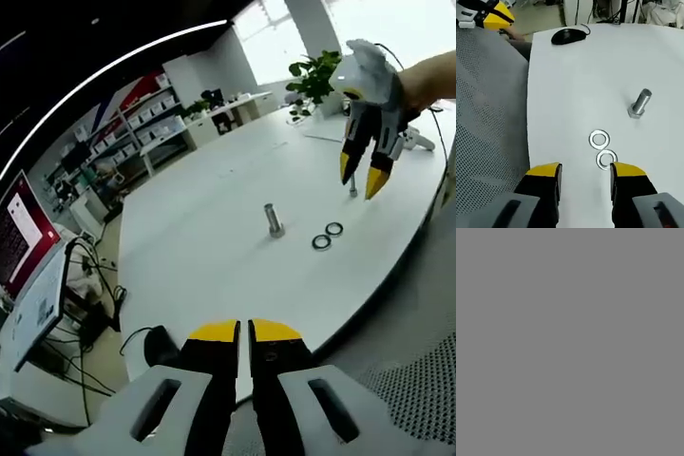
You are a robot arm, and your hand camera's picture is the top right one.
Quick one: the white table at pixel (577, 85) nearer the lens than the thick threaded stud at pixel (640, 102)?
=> no
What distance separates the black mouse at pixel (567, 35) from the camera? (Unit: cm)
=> 37.5
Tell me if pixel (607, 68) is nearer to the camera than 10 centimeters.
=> no
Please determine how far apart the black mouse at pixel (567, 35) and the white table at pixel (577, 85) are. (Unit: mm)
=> 201
